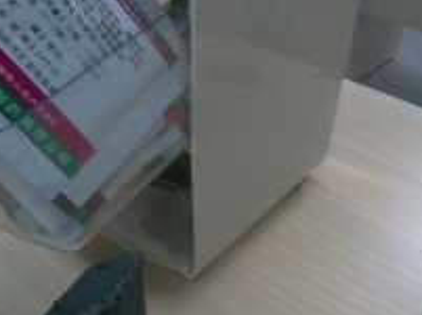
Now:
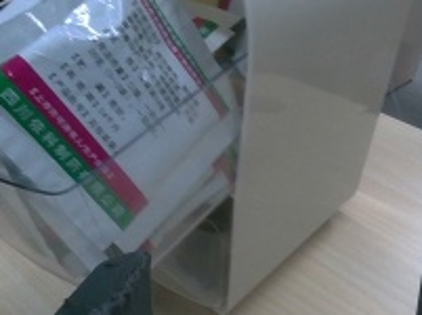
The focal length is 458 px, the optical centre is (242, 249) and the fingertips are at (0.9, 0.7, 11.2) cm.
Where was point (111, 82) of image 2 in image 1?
[47, 23]
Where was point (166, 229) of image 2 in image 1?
[119, 182]
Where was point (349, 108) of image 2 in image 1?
[309, 67]
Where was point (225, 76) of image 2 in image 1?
[172, 24]
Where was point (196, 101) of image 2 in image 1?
[140, 47]
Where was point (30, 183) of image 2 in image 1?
out of view
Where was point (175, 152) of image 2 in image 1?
[121, 99]
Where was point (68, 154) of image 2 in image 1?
[5, 98]
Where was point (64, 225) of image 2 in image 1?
[7, 174]
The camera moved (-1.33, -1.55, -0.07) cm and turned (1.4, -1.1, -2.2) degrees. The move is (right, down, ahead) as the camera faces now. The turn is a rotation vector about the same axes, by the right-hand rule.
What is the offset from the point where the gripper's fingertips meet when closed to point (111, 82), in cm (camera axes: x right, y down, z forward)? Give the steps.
In image 1: (47, 23)
Lens distortion: small
Without the rotation = (47, 23) rotated by (-1.4, 1.1, 2.2) degrees = (68, 31)
Disparity in y = 31 - 82 = -51 px
Pixels from centre = 31 - 249 = -218 px
Depth = (focal length * move down - pixels from centre * move ahead) / disparity = (458 * (-1.55) - (-218) * (-0.07)) / (-51) = (-709.9 - 15.26) / (-51) = -725.16 / (-51) = 14.2 cm
Right of the camera = (x - centre x) * depth / focal length = (111 - 242) * 14.2 / 458 = -4.1 cm
Down from the camera = (y - centre y) * depth / focal length = (82 - 249) * 14.2 / 458 = -5.2 cm
Offset = (right, down, depth) - fingertips = (-4.1, -5.2, 14.2) - (0.9, 0.7, 11.2) = (-5.0, -5.9, 3.0) cm
Is that point where the fingertips would close? no
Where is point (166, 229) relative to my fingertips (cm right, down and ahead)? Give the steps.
In image 1: (119, 182)
Lens distortion: small
Without the rotation = (119, 182) rotated by (-1.4, 1.1, 2.2) degrees = (131, 189)
Disparity in y = 189 - 229 = -40 px
Pixels from centre = 189 - 249 = -60 px
Depth = (focal length * move down - pixels from centre * move ahead) / disparity = (458 * (-1.55) - (-60) * (-0.07)) / (-40) = (-709.9 - 4.2) / (-40) = -714.1 / (-40) = 17.9 cm
Right of the camera = (x - centre x) * depth / focal length = (166 - 242) * 17.9 / 458 = -3.0 cm
Down from the camera = (y - centre y) * depth / focal length = (229 - 249) * 17.9 / 458 = -0.8 cm
Offset = (right, down, depth) - fingertips = (-3.0, -0.8, 17.9) - (0.9, 0.7, 11.2) = (-3.9, -1.5, 6.7) cm
Is that point where the fingertips would close? no
